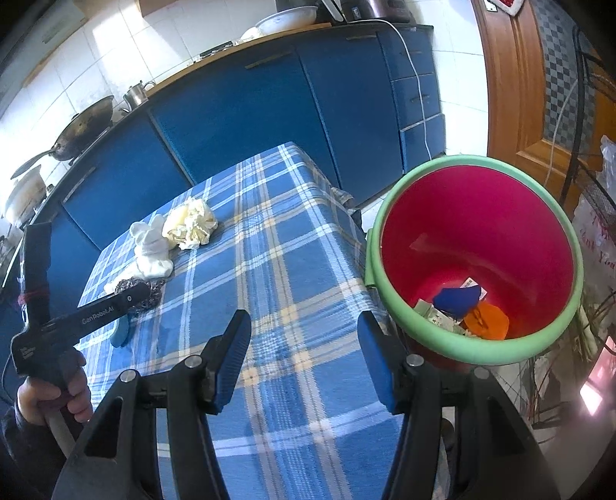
From the camera's viewpoint, the closer of the spot at (226, 128) and the red bin located at (477, 239) is the red bin located at (477, 239).
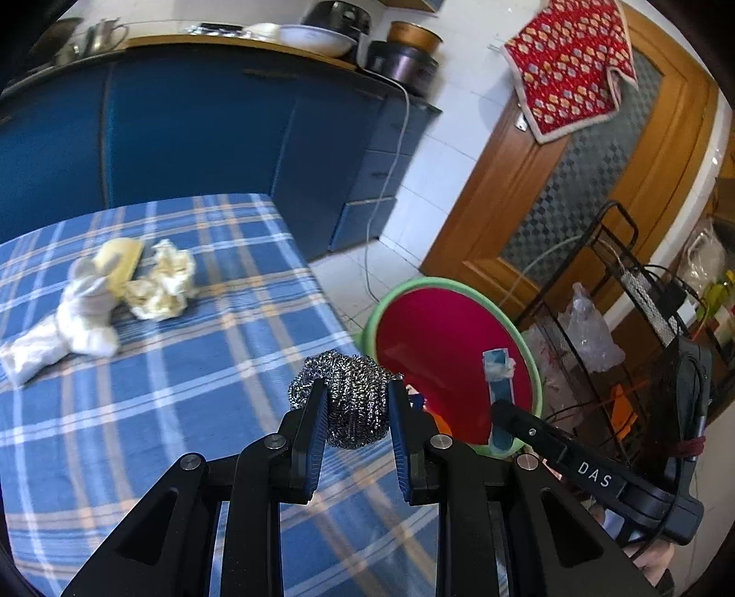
From the camera's viewpoint, the closer of the blue checked table located at (206, 367) and the spot at (518, 400) is the blue checked table located at (206, 367).
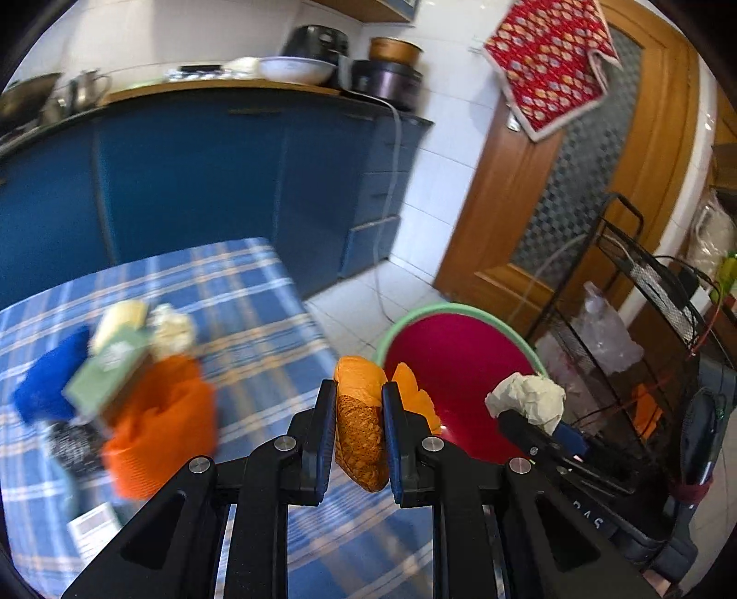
From the camera's viewpoint, the closer of the orange wrapper located at (362, 414) and the spot at (375, 231) is the orange wrapper located at (362, 414).
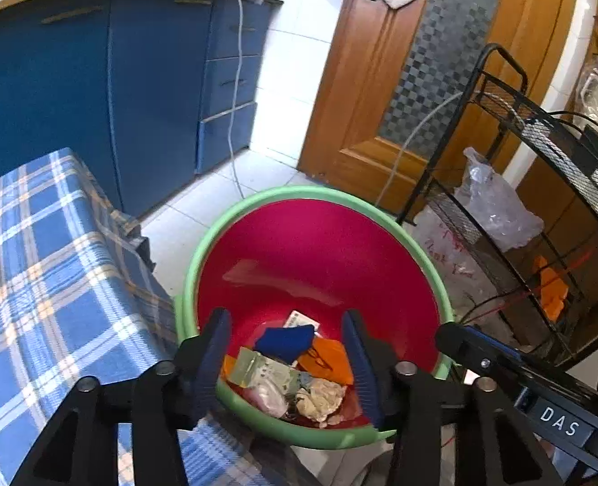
From the camera's viewpoint, the closer of the spot at (383, 198) and the heaped trash located at (295, 367) is the heaped trash located at (295, 367).
